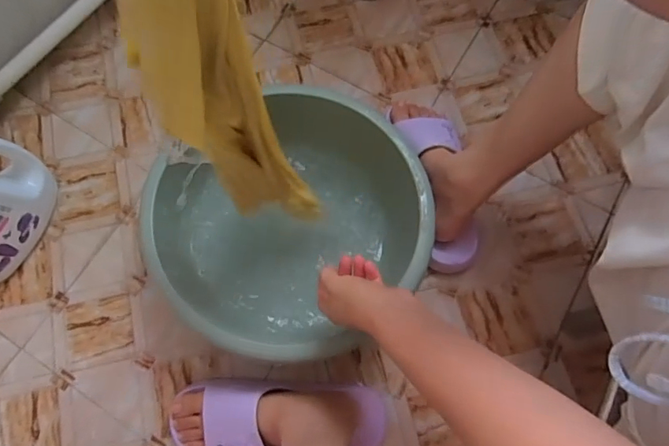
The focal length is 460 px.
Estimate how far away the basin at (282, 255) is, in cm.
61.0
